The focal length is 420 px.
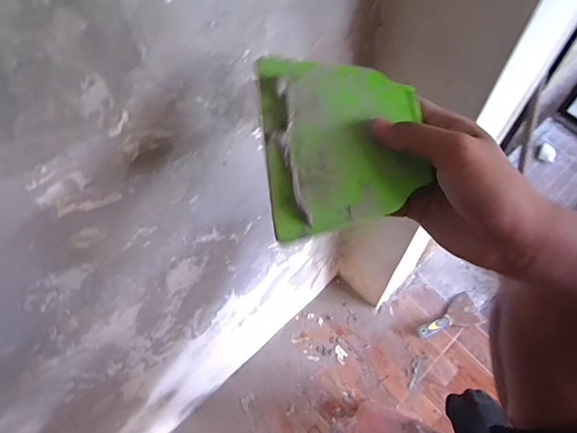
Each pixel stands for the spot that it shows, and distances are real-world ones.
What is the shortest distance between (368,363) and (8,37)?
107.0 cm

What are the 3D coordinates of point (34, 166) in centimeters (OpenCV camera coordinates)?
(-16.3, -3.3, 28.9)

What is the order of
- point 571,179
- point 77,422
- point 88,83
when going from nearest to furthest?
point 88,83 < point 77,422 < point 571,179

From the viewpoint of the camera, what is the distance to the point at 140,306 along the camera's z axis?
1.706 feet

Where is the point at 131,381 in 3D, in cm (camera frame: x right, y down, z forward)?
(-23.5, 24.9, 66.3)

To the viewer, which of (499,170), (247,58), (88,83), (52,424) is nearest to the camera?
(499,170)

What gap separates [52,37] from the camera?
0.24 m

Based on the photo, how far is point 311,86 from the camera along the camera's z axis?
0.28 metres

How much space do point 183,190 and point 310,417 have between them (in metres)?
0.85

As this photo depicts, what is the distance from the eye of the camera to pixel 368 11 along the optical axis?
422 mm

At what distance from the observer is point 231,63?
34.1cm

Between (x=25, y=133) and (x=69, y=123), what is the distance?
0.98 inches

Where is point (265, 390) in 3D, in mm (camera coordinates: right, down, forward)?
(-56, 448, 1094)

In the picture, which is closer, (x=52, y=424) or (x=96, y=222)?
(x=96, y=222)

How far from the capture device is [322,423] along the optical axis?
105.1cm

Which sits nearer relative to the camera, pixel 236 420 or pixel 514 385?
pixel 514 385

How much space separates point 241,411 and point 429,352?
0.52 m

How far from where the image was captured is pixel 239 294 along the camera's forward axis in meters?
0.73

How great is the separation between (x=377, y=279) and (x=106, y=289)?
78.0 centimetres

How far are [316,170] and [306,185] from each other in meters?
0.01

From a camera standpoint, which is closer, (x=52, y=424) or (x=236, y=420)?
(x=52, y=424)

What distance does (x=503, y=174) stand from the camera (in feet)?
0.77

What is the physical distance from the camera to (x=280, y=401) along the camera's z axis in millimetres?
1082
